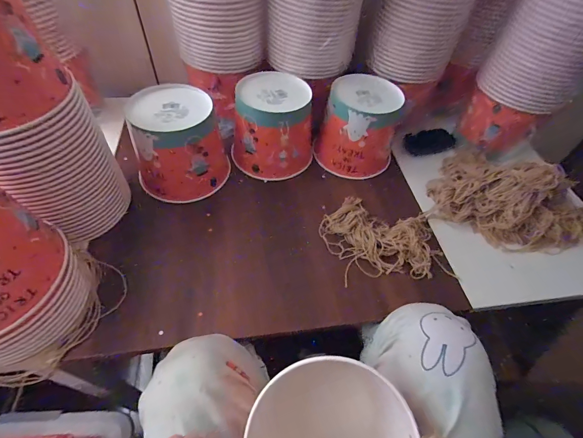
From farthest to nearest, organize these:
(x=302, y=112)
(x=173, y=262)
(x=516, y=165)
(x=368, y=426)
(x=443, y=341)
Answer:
(x=516, y=165)
(x=302, y=112)
(x=173, y=262)
(x=368, y=426)
(x=443, y=341)

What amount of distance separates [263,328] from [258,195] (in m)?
0.24

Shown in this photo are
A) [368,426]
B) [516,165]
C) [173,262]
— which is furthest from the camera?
[516,165]

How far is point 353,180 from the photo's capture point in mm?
615

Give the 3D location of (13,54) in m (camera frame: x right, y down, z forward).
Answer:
(-0.276, -0.164, 0.307)

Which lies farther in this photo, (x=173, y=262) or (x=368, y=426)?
(x=173, y=262)

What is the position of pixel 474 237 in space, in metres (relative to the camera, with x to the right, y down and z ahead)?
(0.337, 0.034, 0.569)

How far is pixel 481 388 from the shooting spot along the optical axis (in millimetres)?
325

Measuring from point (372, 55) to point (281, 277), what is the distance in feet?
1.52

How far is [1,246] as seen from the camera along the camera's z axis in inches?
11.84

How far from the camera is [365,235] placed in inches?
19.88

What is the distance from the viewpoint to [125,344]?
39.7cm

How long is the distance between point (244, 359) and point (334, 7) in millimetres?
531

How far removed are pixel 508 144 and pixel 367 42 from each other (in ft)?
1.15

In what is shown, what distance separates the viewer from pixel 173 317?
1.401ft

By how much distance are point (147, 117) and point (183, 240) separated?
201 millimetres

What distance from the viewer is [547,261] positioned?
1.878 feet

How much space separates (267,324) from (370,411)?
0.18 meters

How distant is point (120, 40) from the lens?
0.65 m

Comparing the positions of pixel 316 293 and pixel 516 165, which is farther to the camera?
pixel 516 165

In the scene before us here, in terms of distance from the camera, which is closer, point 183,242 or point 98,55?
point 183,242

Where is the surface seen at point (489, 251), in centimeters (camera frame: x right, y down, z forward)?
(36.0, 6.0, 56.2)

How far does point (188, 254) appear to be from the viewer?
486 millimetres
